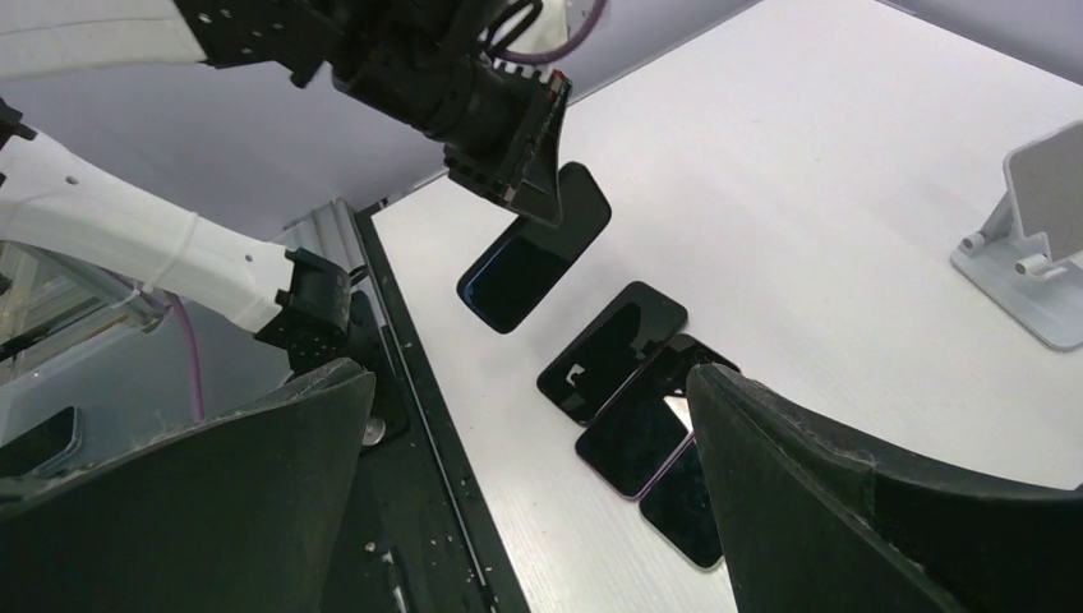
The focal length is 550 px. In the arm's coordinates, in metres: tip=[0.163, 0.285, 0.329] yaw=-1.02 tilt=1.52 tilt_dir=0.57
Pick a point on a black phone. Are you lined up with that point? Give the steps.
Black phone: pixel (630, 443)
Where the gripper would land if lowered vertically: (656, 585)
Gap right in the image ≈ -0.008 m
Gap up in the image ≈ 0.105 m
Image right, in the arm's axes = (cos(yaw), sin(yaw)) = (cos(-1.02), sin(-1.02)) = (0.523, -0.852)
Image up, in the arm's axes = (-sin(yaw), cos(yaw)) = (0.852, 0.523)
Move = gap right × image right + gap up × image up = -0.008 × (0.523, -0.852) + 0.105 × (0.852, 0.523) = (0.085, 0.062) m
Goal = tip + move = (0.163, 0.285) + (0.085, 0.062) = (0.248, 0.347) m
Distance to move = √(0.085² + 0.062²) = 0.105 m
Lined up (within 0.02 m)? 0.105 ≥ 0.02, so no
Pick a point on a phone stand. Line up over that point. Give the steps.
Phone stand: pixel (1044, 197)
Where the gripper would land if lowered vertically: (656, 585)
Gap right in the image ≈ 0.308 m
Gap up in the image ≈ 0.216 m
Image right, in the arm's axes = (cos(yaw), sin(yaw)) = (cos(-1.02), sin(-1.02)) = (0.523, -0.852)
Image up, in the arm's axes = (-sin(yaw), cos(yaw)) = (0.852, 0.523)
Move = gap right × image right + gap up × image up = 0.308 × (0.523, -0.852) + 0.216 × (0.852, 0.523) = (0.345, -0.149) m
Goal = tip + move = (0.163, 0.285) + (0.345, -0.149) = (0.508, 0.136) m
Distance to move = √(0.345² + (-0.149)²) = 0.376 m
Lined up already (within 0.02 m)? 0.376 ≥ 0.02, so no
